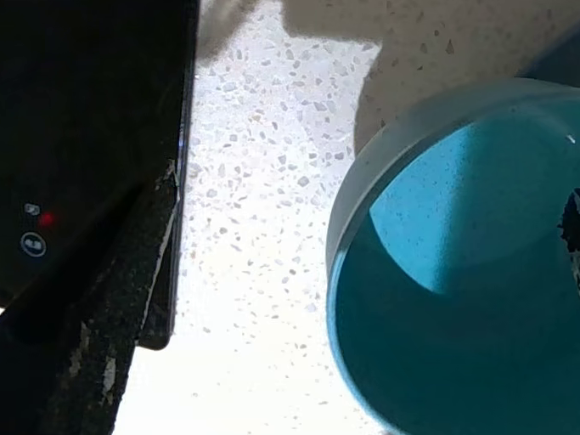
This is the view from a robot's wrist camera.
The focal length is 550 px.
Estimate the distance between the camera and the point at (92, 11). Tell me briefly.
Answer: It's roughly 22.6 cm from the lens.
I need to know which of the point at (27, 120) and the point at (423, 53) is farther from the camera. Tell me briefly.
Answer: I'd go with the point at (27, 120).
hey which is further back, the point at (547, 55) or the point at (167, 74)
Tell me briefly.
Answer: The point at (167, 74) is further away.
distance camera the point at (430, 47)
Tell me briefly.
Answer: It's about 20.5 cm away.
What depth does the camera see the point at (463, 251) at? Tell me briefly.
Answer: That's 20.2 cm.
